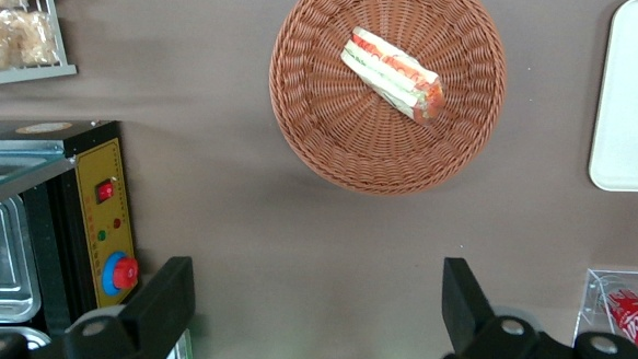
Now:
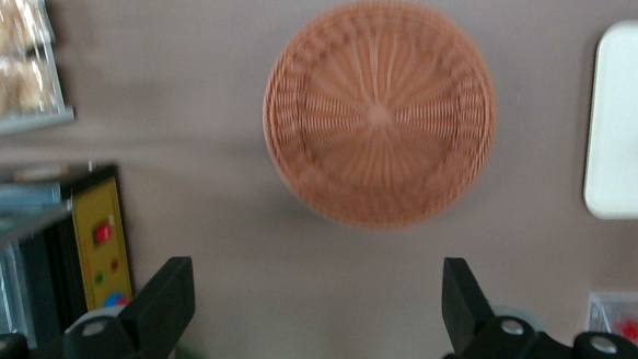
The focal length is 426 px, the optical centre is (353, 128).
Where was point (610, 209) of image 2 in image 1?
[613, 181]
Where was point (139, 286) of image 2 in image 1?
[141, 247]
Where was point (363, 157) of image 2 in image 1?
[369, 122]
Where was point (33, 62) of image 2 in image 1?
[34, 14]
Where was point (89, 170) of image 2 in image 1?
[91, 125]
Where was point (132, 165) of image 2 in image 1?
[135, 124]
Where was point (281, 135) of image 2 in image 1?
[287, 99]
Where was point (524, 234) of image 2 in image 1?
[527, 206]
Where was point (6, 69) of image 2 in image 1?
[6, 18]
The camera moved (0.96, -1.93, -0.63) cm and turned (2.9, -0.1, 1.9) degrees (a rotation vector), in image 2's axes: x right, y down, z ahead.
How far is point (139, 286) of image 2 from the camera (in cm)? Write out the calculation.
In image 1: (141, 247)
Lens distortion: small
With the camera's turn undone = (141, 247) rotated by (-2.9, 0.1, -1.9) degrees = (143, 278)
Shift in y = 278 - 286 = -8 px, too small to triangulate
Estimated depth ~ 64.4 cm
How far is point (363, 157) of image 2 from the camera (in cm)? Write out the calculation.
In image 1: (369, 122)
Lens distortion: small
With the camera's turn undone = (369, 122) rotated by (-2.9, 0.1, -1.9) degrees = (370, 143)
Shift in y = 143 - 157 = -14 px
Pixels from centre = 143 - 128 = 15 px
Depth = (focal length * move down - pixels from centre * move ahead) / shift = (426 * (-1.93) - 15 * (-0.63)) / (-14) = (-822.18 - (-9.45)) / (-14) = -812.73 / (-14) = 58.1 cm
